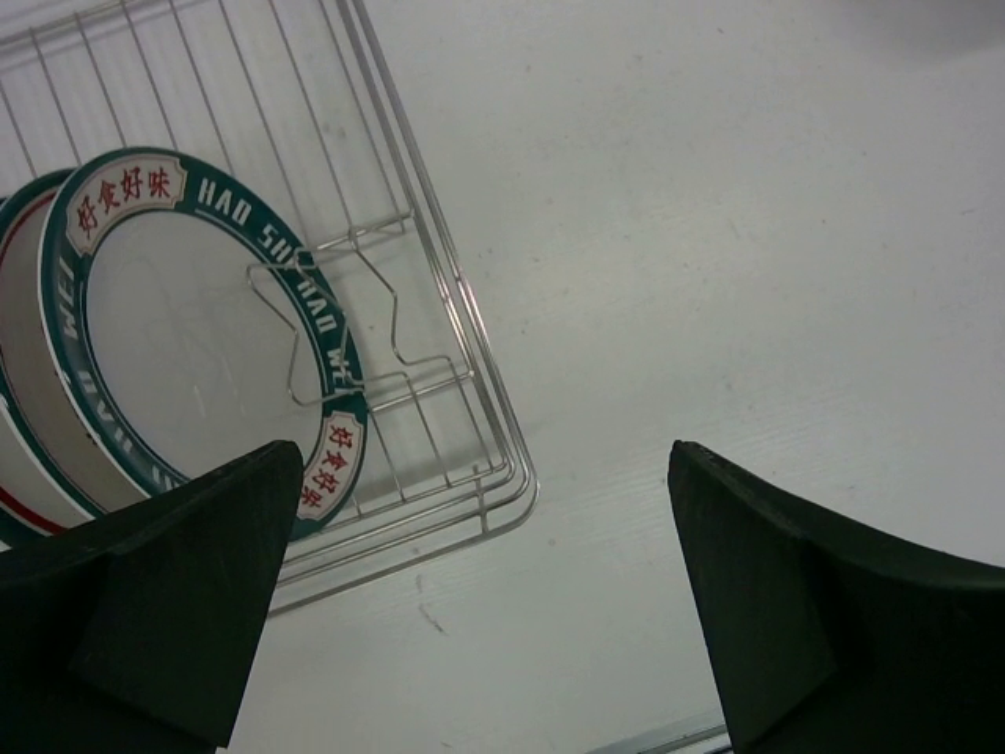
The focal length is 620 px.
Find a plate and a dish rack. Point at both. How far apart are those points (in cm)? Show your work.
Plate: at (148, 266), depth ~ 27.7 cm
Dish rack: at (274, 90), depth ~ 40.3 cm
Difference across the image ~ 14.1 cm
Depth difference = 40.3 - 27.7 = 12.6 cm
Straight-line distance = sqrt(difference across the image**2 + depth difference**2) = sqrt(14.1**2 + 12.6**2) = 18.9 cm
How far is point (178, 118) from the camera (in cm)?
40.1
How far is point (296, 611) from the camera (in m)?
0.409
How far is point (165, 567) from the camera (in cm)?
9.1
